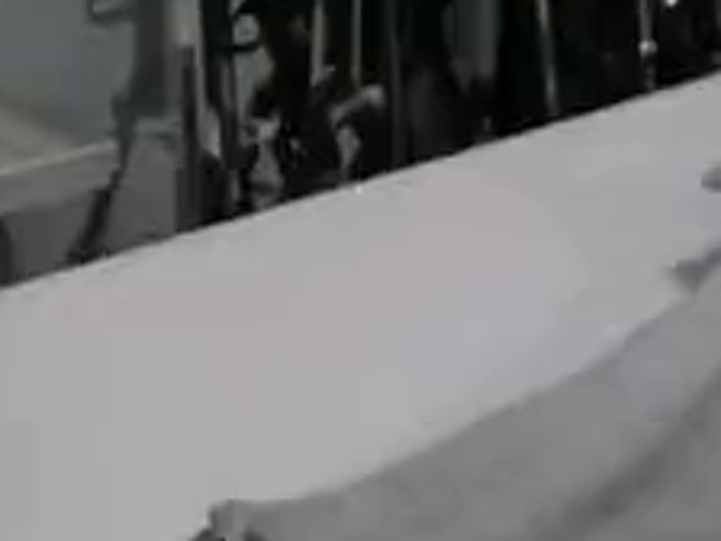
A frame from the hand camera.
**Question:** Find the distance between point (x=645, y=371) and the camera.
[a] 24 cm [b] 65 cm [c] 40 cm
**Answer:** c

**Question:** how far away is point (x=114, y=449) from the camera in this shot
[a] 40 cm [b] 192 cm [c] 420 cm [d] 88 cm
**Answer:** a

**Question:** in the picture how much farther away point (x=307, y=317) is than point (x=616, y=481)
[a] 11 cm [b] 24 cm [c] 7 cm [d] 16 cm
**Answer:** d

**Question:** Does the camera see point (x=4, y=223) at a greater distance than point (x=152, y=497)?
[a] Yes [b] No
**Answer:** a

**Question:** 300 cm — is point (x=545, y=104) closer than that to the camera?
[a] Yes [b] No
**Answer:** a

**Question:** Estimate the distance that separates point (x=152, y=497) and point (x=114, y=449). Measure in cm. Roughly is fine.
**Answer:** 4 cm

